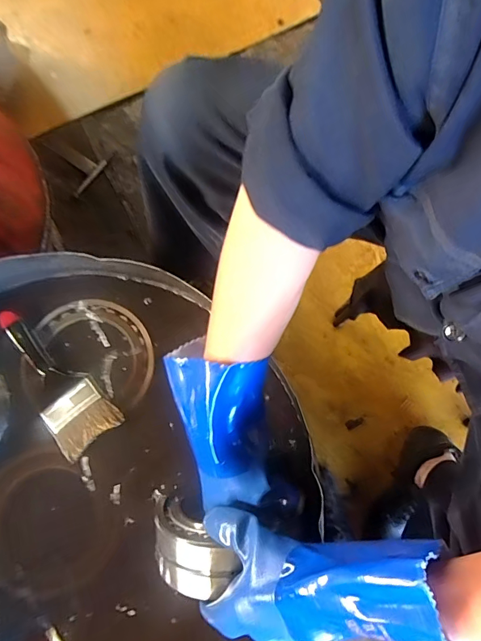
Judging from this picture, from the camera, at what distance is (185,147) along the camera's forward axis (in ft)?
1.327

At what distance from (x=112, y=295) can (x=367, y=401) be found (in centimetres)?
51.7

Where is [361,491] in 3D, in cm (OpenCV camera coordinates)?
(22.7, 32.1, 71.6)

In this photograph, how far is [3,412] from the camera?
1.739 ft

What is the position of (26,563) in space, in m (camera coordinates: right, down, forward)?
(-0.240, 0.276, 0.460)

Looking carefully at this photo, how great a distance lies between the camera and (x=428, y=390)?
30.39 inches

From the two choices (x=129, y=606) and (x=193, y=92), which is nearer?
(x=193, y=92)

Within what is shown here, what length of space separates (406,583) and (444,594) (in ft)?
0.176

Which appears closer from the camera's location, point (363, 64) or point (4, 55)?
point (363, 64)

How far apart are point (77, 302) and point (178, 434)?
8.48 inches

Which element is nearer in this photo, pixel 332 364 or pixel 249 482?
pixel 249 482

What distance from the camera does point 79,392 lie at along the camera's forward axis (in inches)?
19.46

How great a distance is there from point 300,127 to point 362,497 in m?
0.673

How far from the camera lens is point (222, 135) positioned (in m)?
0.399

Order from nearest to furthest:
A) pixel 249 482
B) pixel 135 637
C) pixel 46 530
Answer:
pixel 249 482 < pixel 135 637 < pixel 46 530

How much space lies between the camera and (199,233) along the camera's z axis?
0.535 meters

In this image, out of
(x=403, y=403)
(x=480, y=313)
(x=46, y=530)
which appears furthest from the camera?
(x=403, y=403)

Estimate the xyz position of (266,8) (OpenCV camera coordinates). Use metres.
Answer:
(0.067, -0.725, 1.010)

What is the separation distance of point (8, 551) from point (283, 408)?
0.354 m

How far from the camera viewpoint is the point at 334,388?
31.29 inches

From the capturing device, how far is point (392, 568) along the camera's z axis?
25.8 cm

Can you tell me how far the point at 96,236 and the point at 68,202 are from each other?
0.364ft

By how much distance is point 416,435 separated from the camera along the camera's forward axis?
0.689 metres
